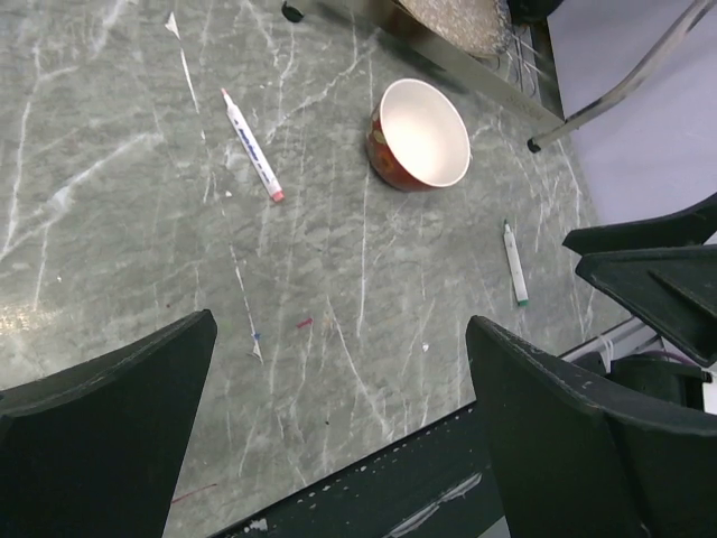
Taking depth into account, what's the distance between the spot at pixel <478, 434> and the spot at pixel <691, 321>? 27.6 cm
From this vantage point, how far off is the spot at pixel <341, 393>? 39.2 cm
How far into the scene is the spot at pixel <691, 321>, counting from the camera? 23.3 cm
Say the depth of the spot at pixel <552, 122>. 58.6 cm
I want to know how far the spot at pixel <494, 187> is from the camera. 57.5 cm
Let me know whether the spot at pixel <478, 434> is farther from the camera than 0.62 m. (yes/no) no
